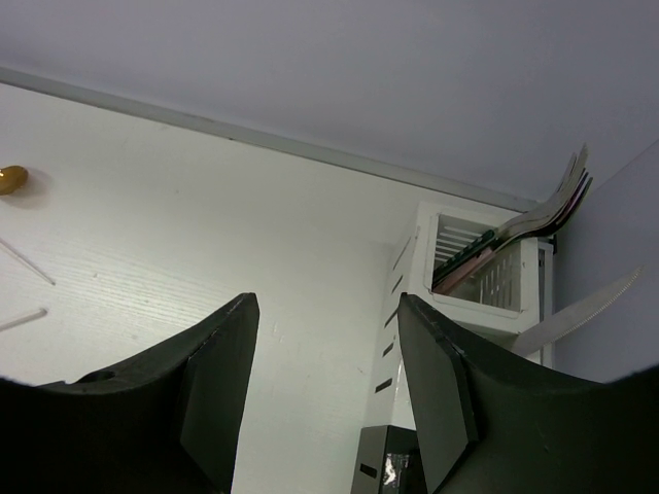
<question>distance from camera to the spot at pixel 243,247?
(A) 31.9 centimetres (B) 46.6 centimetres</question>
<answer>B</answer>
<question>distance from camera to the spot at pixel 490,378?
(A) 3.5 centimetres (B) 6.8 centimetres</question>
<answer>B</answer>
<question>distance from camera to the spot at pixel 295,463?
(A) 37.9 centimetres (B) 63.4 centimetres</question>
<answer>A</answer>
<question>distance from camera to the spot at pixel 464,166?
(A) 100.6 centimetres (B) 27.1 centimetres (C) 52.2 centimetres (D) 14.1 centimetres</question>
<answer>C</answer>
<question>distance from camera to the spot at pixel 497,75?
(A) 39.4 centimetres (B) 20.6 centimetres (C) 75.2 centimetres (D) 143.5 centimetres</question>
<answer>A</answer>
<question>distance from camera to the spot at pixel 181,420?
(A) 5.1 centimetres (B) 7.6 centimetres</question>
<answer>B</answer>
